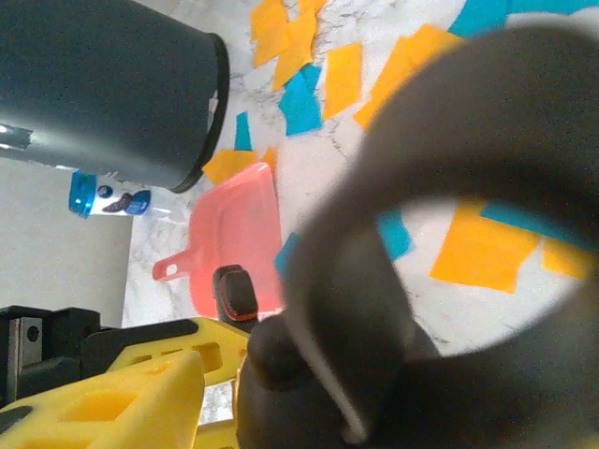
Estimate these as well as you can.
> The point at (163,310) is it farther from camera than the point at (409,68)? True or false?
true
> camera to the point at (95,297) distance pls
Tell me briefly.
Around 0.750 meters.
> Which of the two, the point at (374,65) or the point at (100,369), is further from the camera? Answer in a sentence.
The point at (374,65) is the farther one.
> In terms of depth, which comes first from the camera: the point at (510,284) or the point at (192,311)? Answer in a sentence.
The point at (510,284) is closer to the camera.
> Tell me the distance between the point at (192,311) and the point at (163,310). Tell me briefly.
Just about 0.102 meters.
